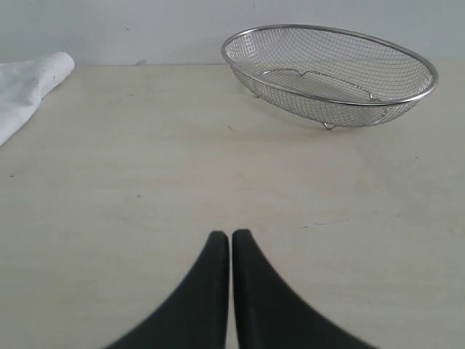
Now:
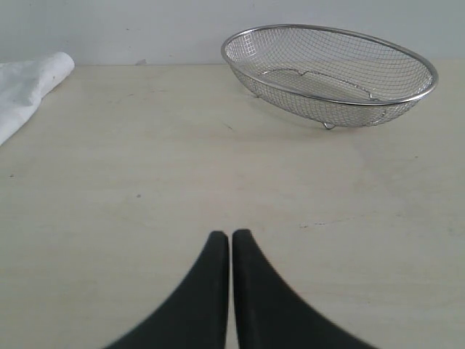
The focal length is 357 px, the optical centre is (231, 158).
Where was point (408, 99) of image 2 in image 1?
[409, 100]
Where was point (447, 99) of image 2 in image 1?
[447, 100]
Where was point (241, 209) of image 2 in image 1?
[241, 209]
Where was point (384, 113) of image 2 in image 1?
[384, 113]
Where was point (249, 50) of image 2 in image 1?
[249, 50]
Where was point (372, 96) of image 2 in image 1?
[372, 96]
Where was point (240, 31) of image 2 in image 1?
[241, 31]
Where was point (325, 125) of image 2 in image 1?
[326, 125]
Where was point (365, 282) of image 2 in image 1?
[365, 283]
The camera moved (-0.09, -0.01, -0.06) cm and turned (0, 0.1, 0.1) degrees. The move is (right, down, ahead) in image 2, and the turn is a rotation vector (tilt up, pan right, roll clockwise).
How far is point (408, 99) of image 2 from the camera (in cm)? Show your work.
Same point in image 1: (409, 100)
Lens distortion: small
Corrected for the turn = (409, 100) rotated by (0, -0.1, -0.1) degrees = (408, 100)
Shift in y = 100 - 99 = 1 px, too small to triangulate
Depth ≈ 39.9 cm
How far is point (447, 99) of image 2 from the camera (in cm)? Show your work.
Same point in image 1: (447, 100)
Lens distortion: small
Corrected for the turn = (447, 100) rotated by (0, -0.1, -0.1) degrees = (446, 100)
Shift in x = 446 - 447 = -1 px, too small to triangulate
Depth ≈ 54.5 cm
